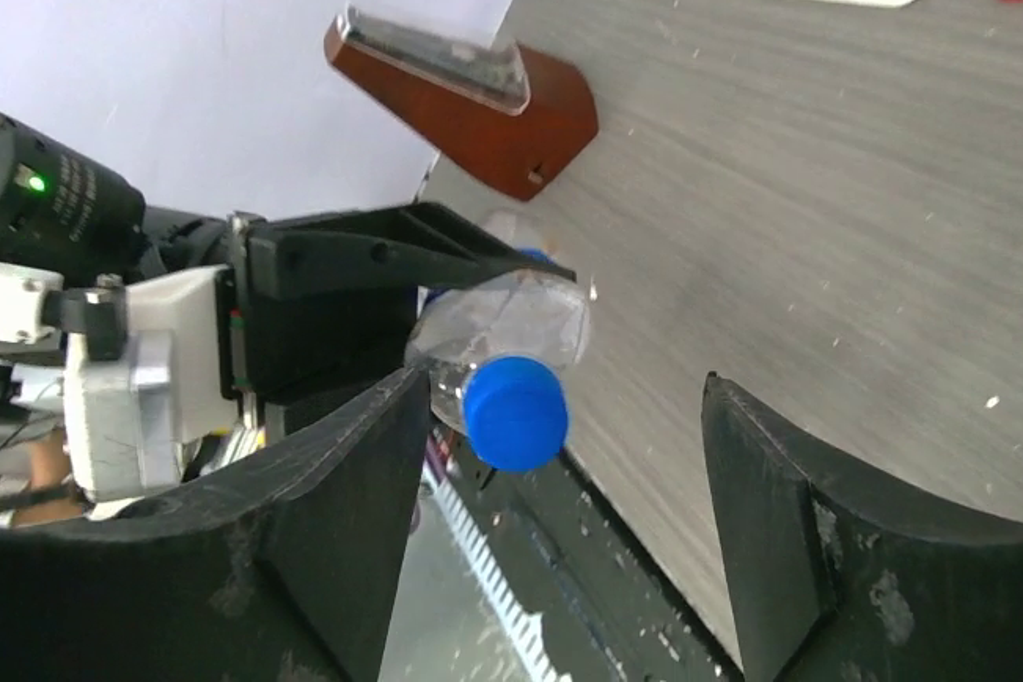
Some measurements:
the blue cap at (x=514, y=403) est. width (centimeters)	2.8
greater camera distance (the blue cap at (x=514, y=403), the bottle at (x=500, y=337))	bottle
